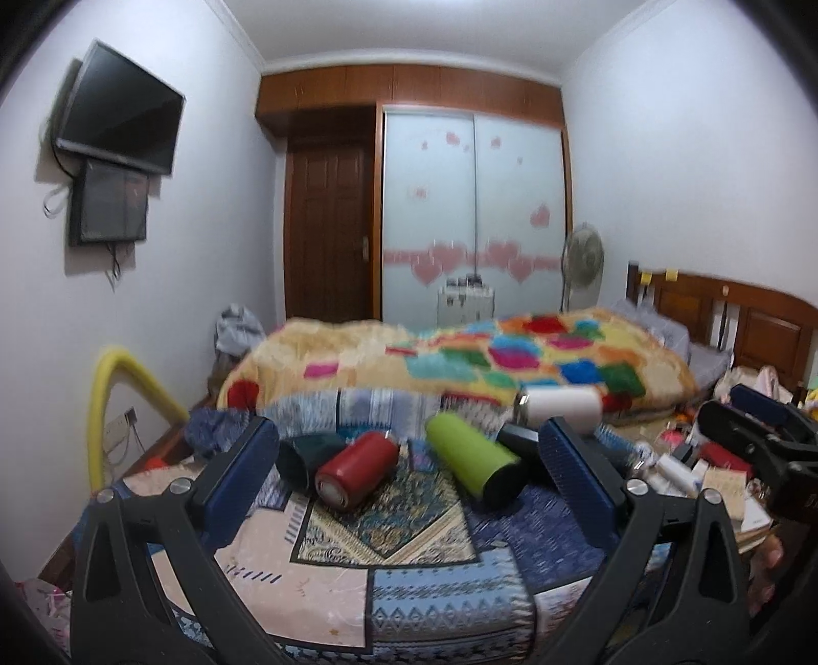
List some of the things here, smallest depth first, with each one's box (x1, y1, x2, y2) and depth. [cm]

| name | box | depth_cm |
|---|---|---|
| green cylindrical bottle | [426, 413, 527, 510] | 29.9 |
| red cylindrical bottle | [315, 431, 399, 512] | 30.2 |
| colorful bed quilt | [218, 308, 696, 412] | 84.1 |
| electric fan | [561, 224, 604, 311] | 174.2 |
| wooden door | [285, 146, 372, 323] | 273.6 |

